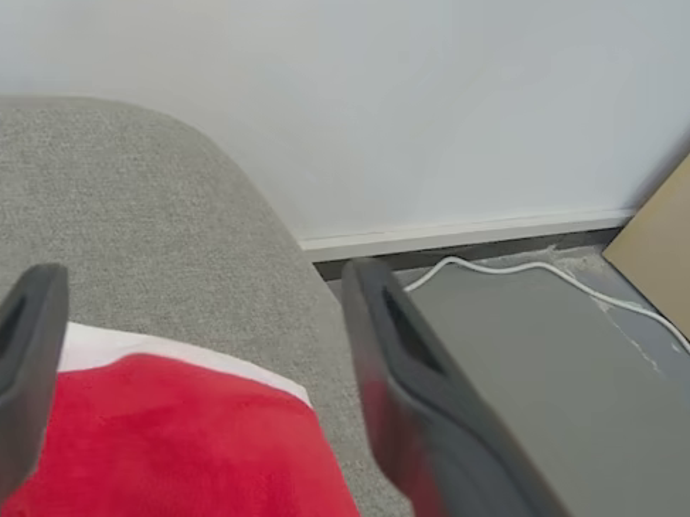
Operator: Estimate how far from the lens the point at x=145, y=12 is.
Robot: approximately 0.460 metres
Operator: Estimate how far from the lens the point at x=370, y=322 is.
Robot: approximately 0.097 metres
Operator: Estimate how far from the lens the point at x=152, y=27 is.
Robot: approximately 0.471 metres
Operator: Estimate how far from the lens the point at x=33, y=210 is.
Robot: approximately 0.277 metres
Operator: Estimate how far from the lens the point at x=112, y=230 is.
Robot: approximately 0.289 metres
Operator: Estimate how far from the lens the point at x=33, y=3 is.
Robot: approximately 0.413 metres
